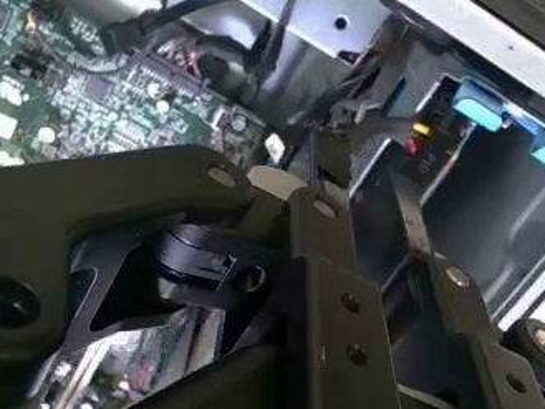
Query: Which of point [453, 245] or point [38, 293] is the shorter distance from the camera?
Result: point [38, 293]
Query: What distance separates point [2, 192] from the camera, in centimetres? Just the number.
Result: 8.3
Query: depth of point [289, 103]
Give it in centimetres. Just the number.
Result: 36.0
Query: what depth is point [348, 48] at
Give it in centimetres. Just the number.
Result: 25.6
Query: Nearer to camera: point [209, 406], or point [212, 189]?
Result: point [209, 406]
